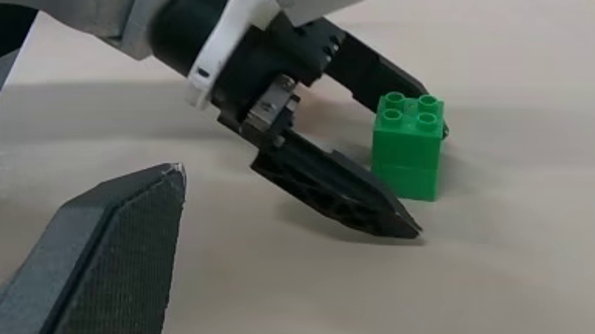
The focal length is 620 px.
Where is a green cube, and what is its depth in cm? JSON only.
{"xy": [409, 131], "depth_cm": 26.2}
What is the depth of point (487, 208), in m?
0.277
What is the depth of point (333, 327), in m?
0.221
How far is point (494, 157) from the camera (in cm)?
30.8
